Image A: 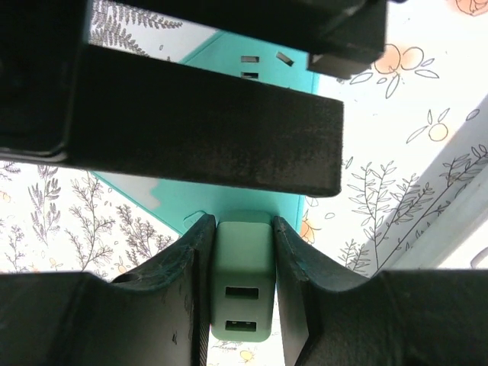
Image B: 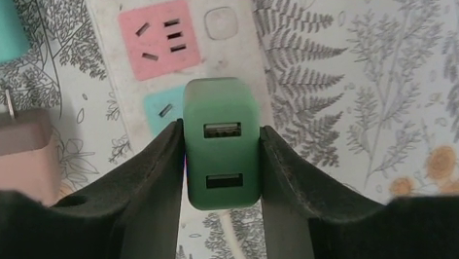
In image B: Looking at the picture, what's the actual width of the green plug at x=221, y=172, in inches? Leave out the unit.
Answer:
1
